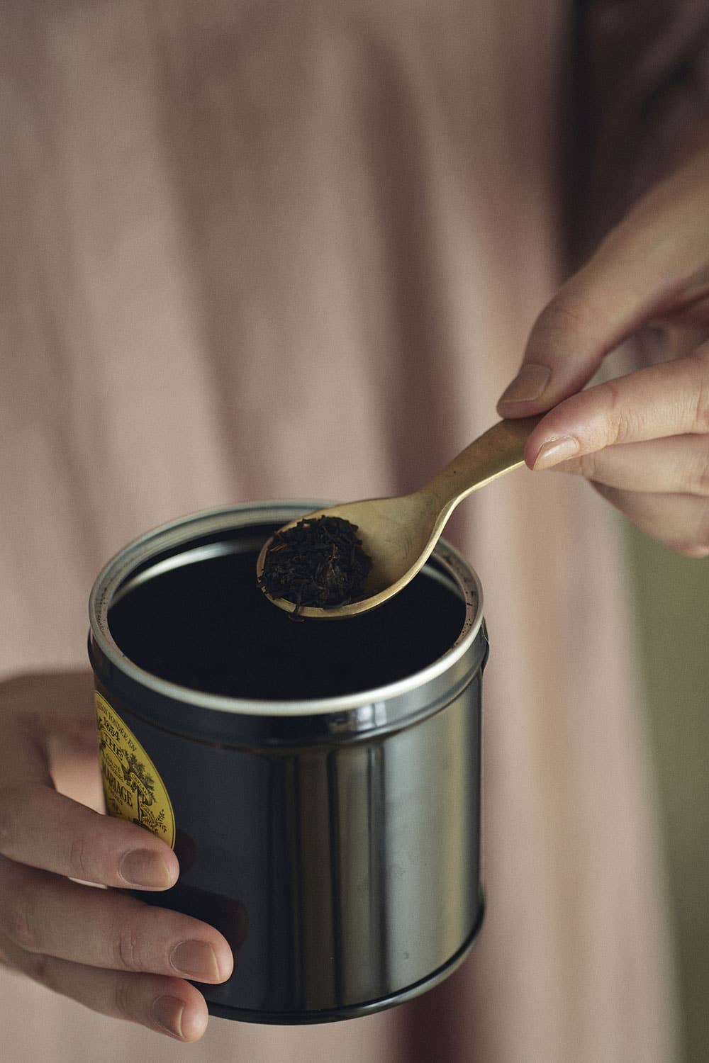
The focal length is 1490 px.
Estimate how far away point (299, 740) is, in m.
0.272
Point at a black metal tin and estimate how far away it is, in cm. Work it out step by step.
Location: (298, 771)
Edges: (183, 520), (404, 996)
Apparent size = √((404 - 183)² + (996 - 520)²) = 525 px
Actual size ≈ 10.3 cm
Depth = focal length × actual size / apparent size = 1490 × 10.3 / 525 = 29.2 cm
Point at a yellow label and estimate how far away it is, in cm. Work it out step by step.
Location: (131, 776)
Edges: (93, 692), (170, 847)
Apparent size = √((170 - 93)² + (847 - 692)²) = 173 px
Actual size ≈ 3.4 cm
Depth = focal length × actual size / apparent size = 1490 × 3.4 / 173 = 29.3 cm
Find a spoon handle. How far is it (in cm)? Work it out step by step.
Location: (483, 460)
Edges: (438, 497), (542, 414)
Apparent size = √((542 - 438)² + (497 - 414)²) = 133 px
Actual size ≈ 3.0 cm
Depth = focal length × actual size / apparent size = 1490 × 3.0 / 133 = 33.6 cm
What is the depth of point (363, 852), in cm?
28.6
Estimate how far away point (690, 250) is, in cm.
38.0
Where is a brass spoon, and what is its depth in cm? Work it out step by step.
Location: (413, 518)
Edges: (286, 611), (539, 418)
Apparent size = √((539 - 286)² + (611 - 418)²) = 318 px
Actual size ≈ 7.1 cm
Depth = focal length × actual size / apparent size = 1490 × 7.1 / 318 = 33.3 cm
